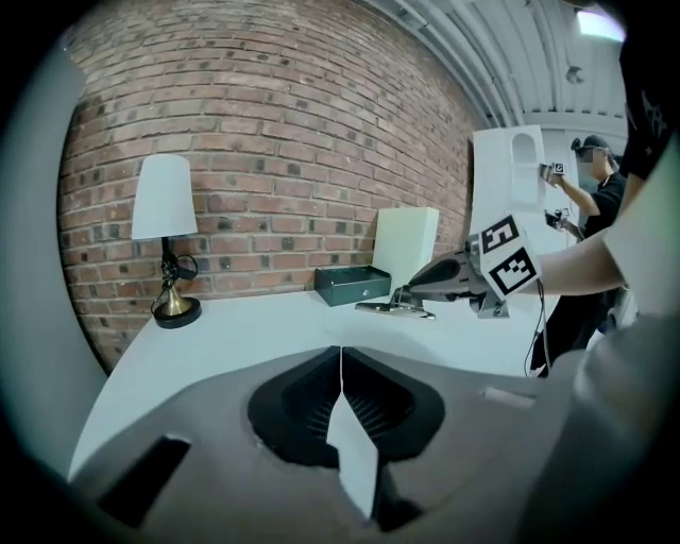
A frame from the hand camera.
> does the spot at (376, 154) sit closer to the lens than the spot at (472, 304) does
No.
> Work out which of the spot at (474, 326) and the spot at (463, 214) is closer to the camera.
The spot at (474, 326), it seems.
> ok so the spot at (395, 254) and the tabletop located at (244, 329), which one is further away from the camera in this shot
The more distant is the spot at (395, 254).
